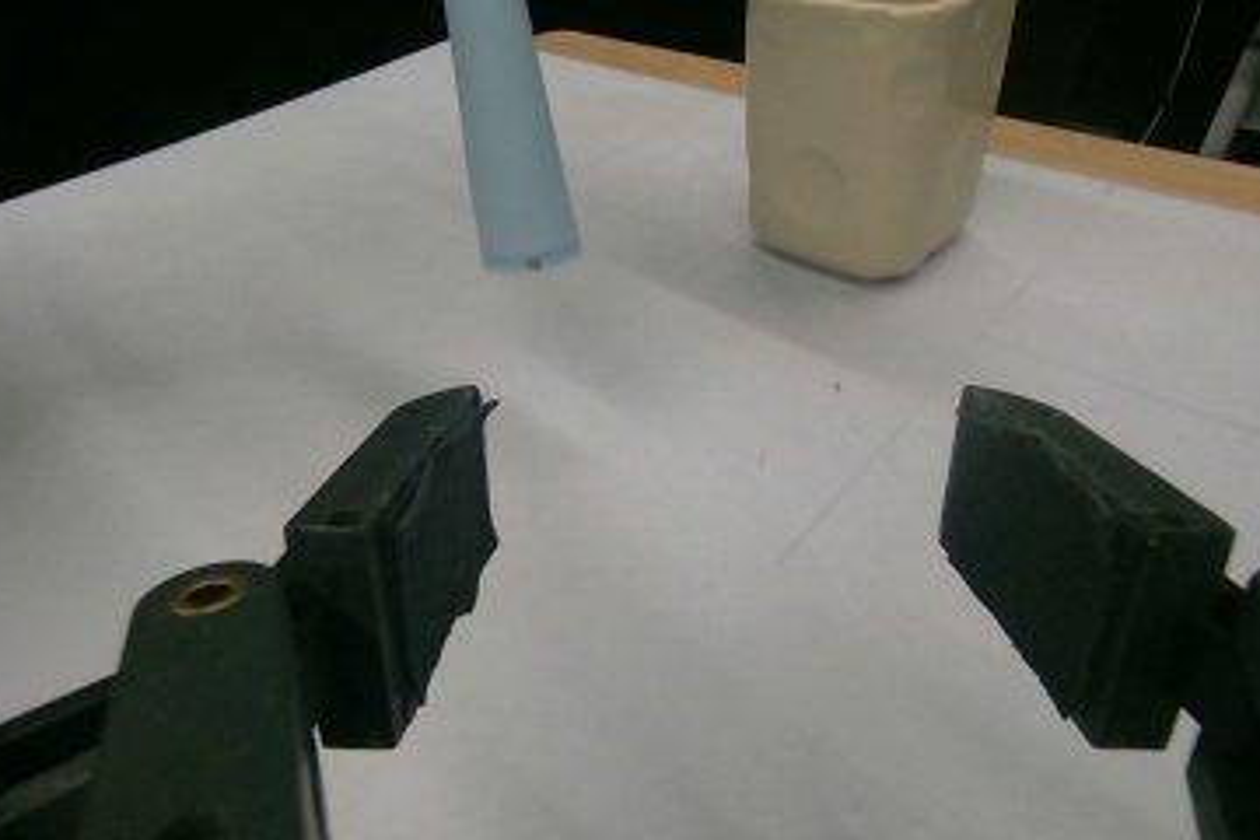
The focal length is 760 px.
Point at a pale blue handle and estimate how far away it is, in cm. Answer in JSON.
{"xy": [516, 173], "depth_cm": 21.7}
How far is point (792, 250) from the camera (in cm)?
32.6
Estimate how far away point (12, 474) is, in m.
0.274
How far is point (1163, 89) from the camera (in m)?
1.448
